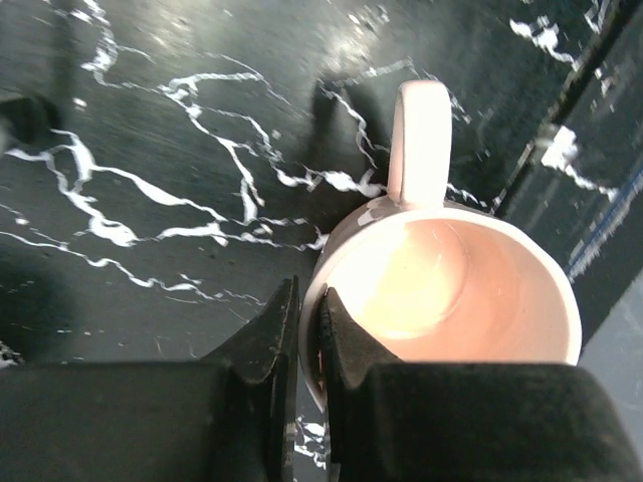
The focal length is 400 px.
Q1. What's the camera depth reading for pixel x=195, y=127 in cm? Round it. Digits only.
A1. 17

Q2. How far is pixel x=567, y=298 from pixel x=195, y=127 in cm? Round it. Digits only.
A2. 16

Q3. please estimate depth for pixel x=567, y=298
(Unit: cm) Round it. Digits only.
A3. 12

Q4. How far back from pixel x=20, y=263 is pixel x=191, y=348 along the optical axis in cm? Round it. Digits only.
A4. 4

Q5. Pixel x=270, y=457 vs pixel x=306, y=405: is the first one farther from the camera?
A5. No.

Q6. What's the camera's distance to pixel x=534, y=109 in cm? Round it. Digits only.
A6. 20

